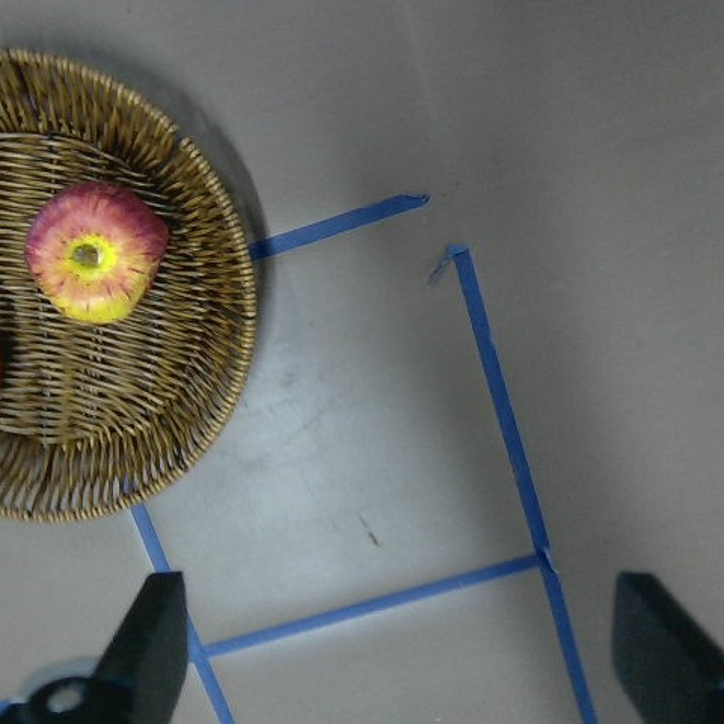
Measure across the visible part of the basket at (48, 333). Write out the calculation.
Actual size: about 24.8 cm
Opposite edges: (48, 55), (48, 521)
Apparent size = 521 - 55 = 466 px
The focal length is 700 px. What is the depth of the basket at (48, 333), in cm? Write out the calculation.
Distance from the camera = focal length * actual size / apparent size = 700 * 24.8 / 466 = 37.3 cm
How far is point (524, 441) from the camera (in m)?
0.424
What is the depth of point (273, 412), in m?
0.421
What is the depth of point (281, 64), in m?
0.377
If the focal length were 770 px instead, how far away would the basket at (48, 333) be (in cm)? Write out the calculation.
Distance from the camera = focal length * actual size / apparent size = 770 * 24.8 / 466 = 41.0 cm
